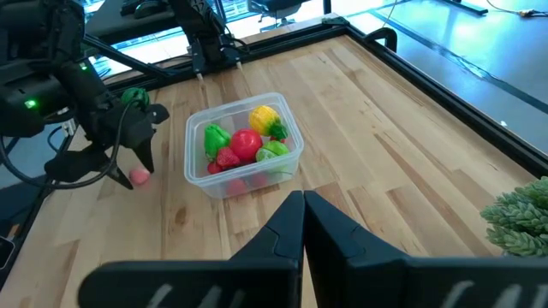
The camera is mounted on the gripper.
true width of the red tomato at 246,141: 1.9 inches
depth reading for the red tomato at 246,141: 17.0 inches
